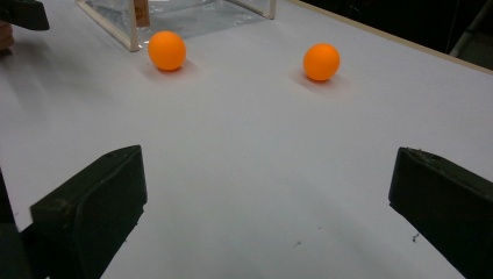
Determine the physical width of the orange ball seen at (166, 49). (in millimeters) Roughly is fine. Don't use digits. Thirty-eight millimetres
